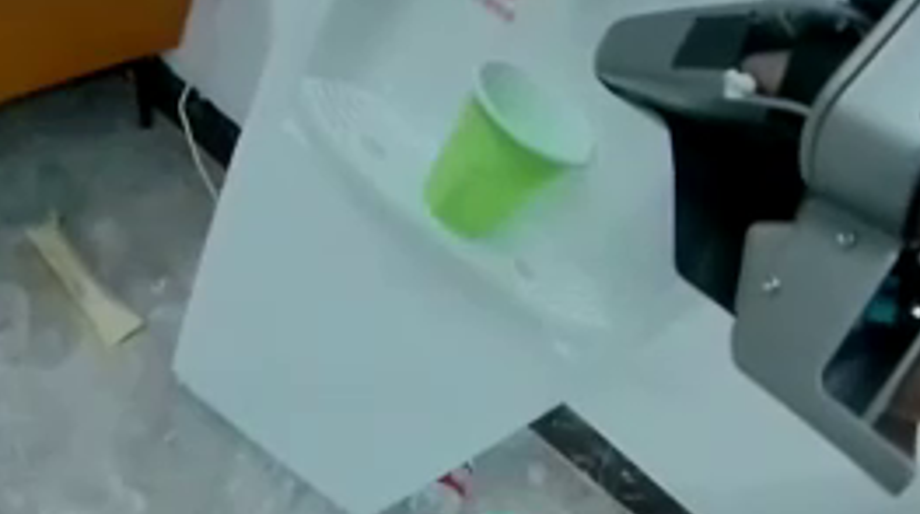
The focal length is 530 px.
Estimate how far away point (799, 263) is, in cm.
11.8
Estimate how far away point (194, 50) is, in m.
0.724
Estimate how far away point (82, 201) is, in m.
0.660
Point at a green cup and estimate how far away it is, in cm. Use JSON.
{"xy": [519, 134], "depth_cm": 22.2}
